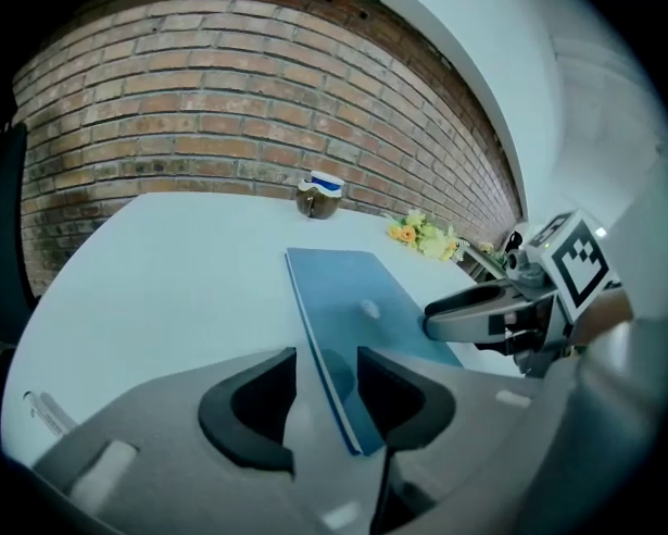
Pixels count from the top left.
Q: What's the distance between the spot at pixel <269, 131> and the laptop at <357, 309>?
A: ~495 mm.
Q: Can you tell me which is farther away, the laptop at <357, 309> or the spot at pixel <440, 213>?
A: The spot at pixel <440, 213>.
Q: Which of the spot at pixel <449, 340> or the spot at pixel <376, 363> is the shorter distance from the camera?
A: The spot at pixel <376, 363>.
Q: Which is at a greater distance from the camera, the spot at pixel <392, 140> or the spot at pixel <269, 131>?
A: The spot at pixel <392, 140>.
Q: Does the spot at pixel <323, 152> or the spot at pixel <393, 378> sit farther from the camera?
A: The spot at pixel <323, 152>.
